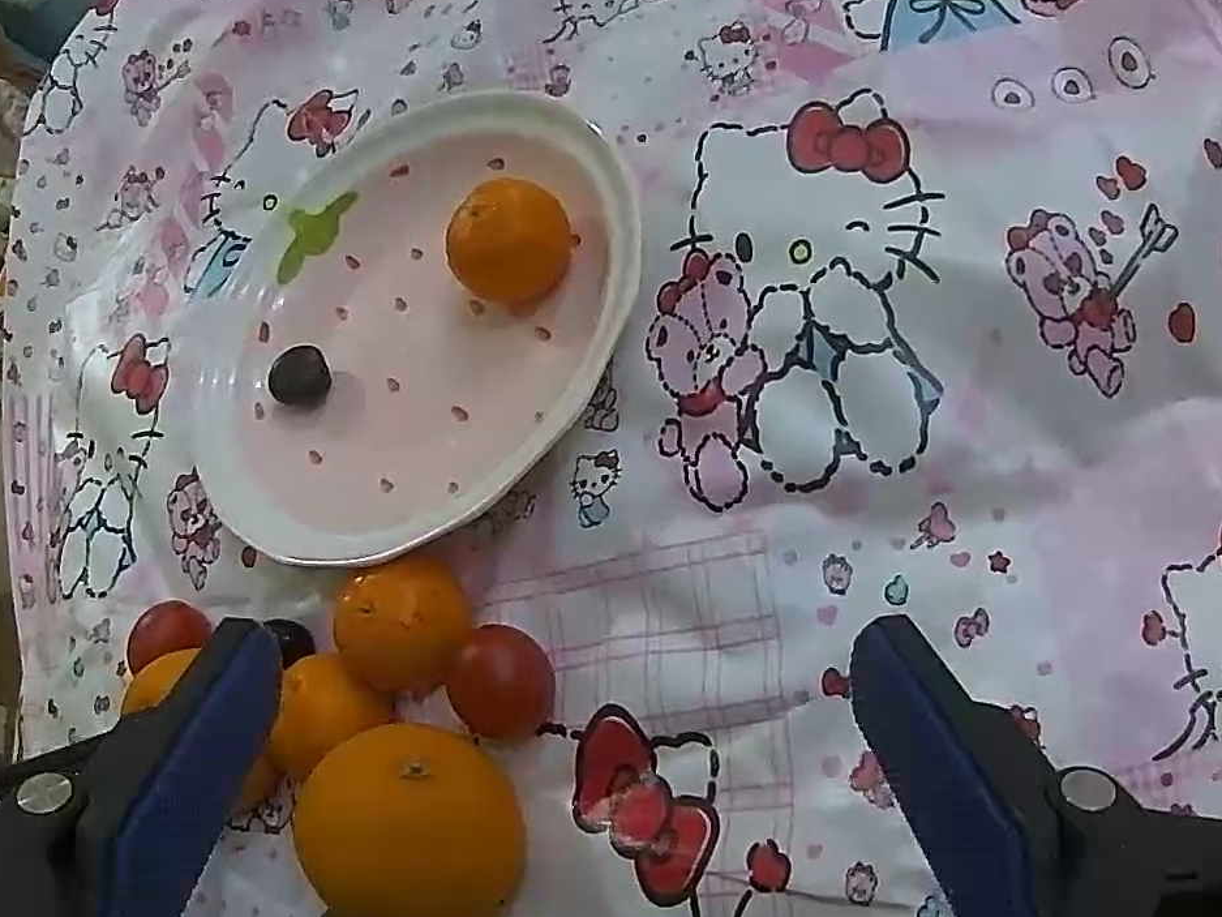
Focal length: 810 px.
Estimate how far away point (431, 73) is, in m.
0.343
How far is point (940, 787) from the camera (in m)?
0.079
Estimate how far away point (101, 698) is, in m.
0.289
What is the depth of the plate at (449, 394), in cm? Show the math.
Physical span ≈ 19.6 cm
Opposite edges: (235, 532), (593, 128)
Span in pixels = sqrt((593 - 235)^2 + (532 - 128)^2) = 540 px
Depth = focal length * physical span / span in pixels = 810 * 19.6 / 540 = 29.4 cm
